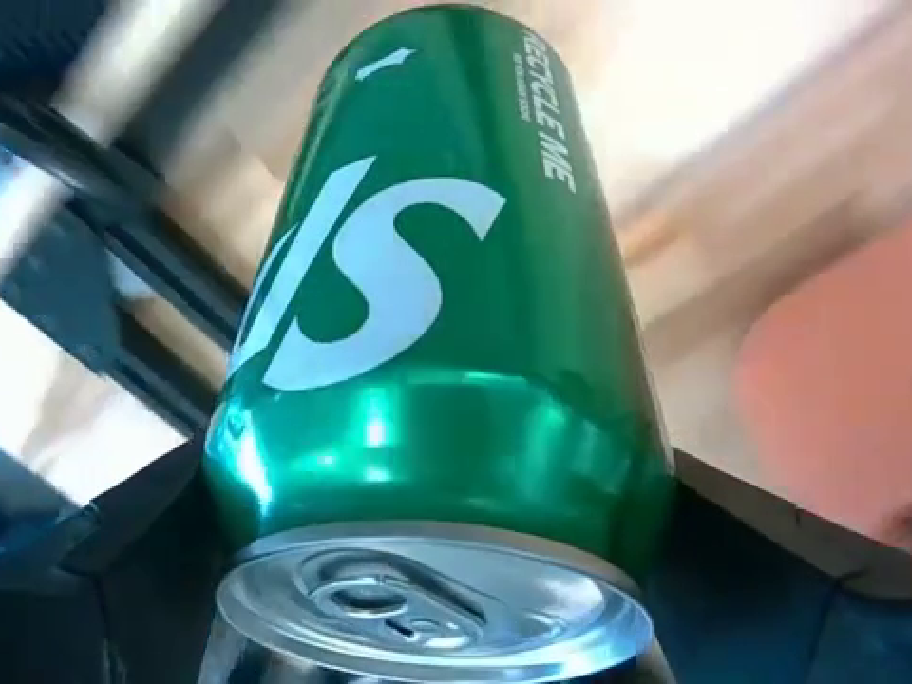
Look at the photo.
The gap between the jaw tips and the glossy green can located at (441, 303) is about 43mm.
